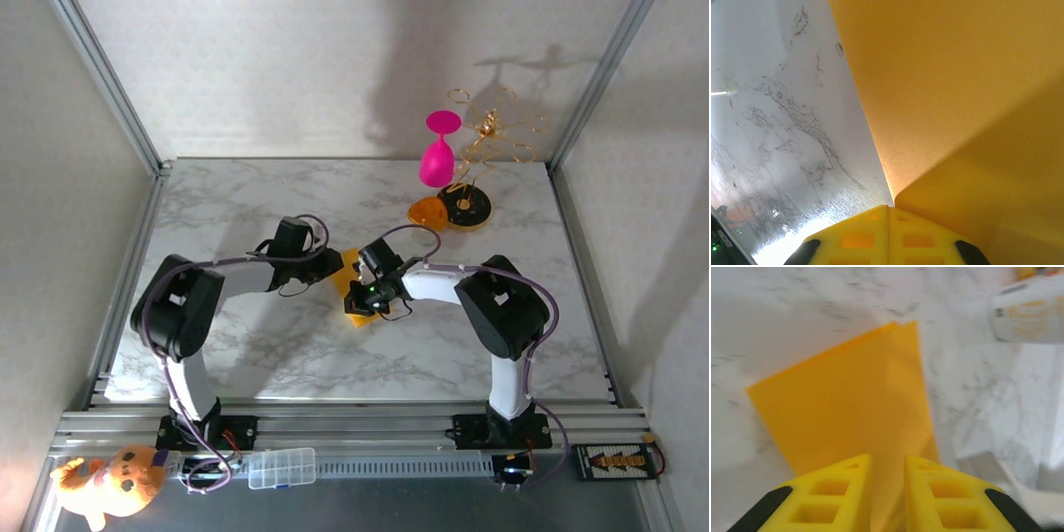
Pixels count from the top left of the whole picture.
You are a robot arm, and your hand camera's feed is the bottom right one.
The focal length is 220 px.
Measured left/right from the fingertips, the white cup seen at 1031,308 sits 13.5 cm to the right.
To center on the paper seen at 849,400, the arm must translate left.
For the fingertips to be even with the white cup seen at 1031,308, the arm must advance 15.5 cm.
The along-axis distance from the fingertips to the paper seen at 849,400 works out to 3.7 cm.
